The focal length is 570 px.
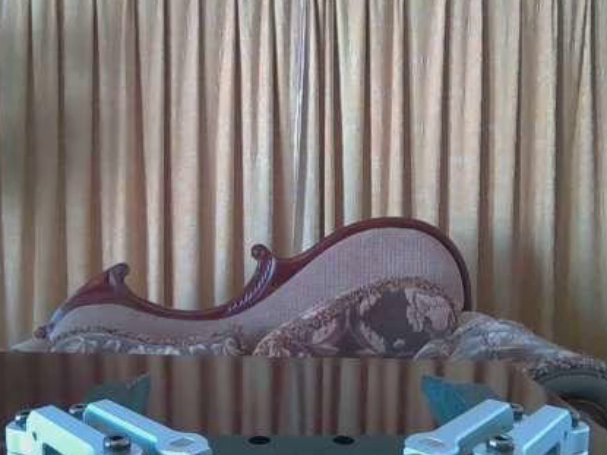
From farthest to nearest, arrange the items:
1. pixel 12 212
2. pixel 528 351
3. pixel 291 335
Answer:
1. pixel 12 212
2. pixel 291 335
3. pixel 528 351

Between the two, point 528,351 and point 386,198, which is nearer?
point 528,351

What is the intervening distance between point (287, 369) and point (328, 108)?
2027mm

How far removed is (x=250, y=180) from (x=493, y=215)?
1183 mm

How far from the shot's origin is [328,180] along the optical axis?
2814 millimetres

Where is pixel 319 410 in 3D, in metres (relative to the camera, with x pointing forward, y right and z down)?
(0.771, 0.021, 0.249)

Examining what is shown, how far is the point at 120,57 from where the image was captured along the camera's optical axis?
9.108 ft

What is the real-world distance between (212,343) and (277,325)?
0.882ft

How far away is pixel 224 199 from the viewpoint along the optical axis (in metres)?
2.773

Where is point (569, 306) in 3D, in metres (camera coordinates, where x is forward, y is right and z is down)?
(2.843, 1.281, 0.384)

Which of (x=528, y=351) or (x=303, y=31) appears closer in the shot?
(x=528, y=351)

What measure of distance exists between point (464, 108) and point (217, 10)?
1.281 meters

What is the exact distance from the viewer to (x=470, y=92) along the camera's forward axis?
282.8cm

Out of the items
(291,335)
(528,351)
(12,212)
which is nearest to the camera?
(528,351)

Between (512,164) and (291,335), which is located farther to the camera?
(512,164)

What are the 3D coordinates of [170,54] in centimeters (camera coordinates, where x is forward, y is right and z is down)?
(278.9, -65.1, -84.3)

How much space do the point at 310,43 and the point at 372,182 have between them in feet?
2.390

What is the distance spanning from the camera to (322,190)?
2.804 m

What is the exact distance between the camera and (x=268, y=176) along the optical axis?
2.755 m

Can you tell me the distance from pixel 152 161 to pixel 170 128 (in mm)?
186

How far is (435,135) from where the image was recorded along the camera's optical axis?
2.829 metres

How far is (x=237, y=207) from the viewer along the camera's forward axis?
2800mm

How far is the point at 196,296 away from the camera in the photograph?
109.14 inches
